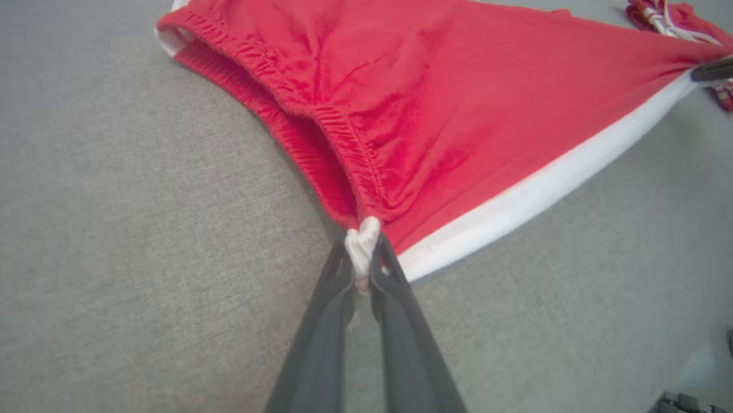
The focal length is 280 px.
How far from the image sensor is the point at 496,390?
0.431 ft

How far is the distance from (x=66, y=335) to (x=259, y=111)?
12.9cm

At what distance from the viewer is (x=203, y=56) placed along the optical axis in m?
0.17

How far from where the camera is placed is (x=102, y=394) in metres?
0.10

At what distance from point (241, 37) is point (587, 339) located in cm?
25.9

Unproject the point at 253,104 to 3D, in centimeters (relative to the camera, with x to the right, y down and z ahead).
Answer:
(-6.3, -5.4, 16.0)

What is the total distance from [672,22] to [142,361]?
567mm

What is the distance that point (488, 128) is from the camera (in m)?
0.18

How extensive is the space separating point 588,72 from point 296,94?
0.757 ft

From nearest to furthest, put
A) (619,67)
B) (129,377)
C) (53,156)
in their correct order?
(129,377)
(53,156)
(619,67)

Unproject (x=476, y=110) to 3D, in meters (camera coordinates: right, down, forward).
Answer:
(0.072, -0.058, 0.183)

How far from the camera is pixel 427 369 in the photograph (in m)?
0.06

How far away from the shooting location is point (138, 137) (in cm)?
14.6

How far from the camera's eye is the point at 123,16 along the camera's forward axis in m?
0.20

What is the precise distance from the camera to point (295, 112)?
5.76 inches

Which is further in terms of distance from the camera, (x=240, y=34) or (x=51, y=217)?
(x=240, y=34)

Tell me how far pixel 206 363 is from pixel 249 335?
1.8 centimetres

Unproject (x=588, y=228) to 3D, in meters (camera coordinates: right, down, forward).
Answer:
(0.142, 0.017, 0.175)

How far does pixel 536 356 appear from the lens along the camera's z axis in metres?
0.14

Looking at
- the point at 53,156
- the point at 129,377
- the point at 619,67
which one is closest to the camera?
the point at 129,377

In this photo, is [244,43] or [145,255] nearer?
[145,255]

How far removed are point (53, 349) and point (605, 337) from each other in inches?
10.32

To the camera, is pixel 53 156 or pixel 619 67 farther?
pixel 619 67
